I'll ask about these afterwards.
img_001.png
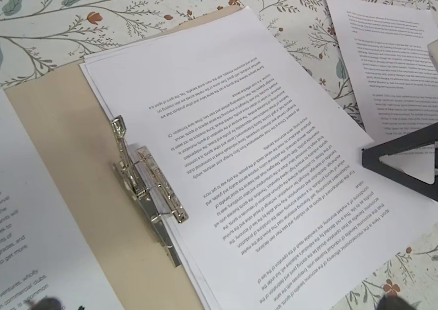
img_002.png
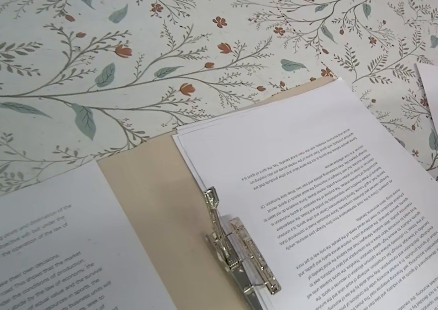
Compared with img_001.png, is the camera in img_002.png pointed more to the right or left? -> left
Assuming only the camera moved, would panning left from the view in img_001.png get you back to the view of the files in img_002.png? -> yes
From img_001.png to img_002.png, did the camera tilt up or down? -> up
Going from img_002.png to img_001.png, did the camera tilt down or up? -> down
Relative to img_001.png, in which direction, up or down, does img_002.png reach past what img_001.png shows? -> up
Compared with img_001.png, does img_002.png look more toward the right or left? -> left
